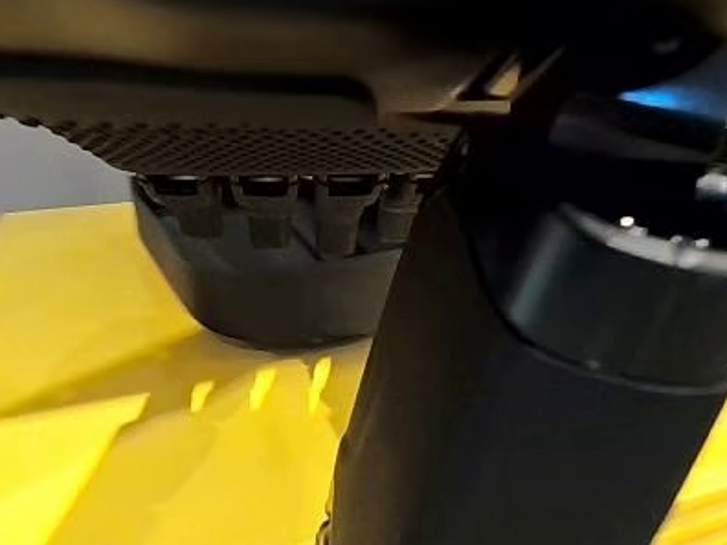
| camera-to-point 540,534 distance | 3 inches |
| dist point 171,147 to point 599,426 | 3 inches |
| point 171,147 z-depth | 3 inches |
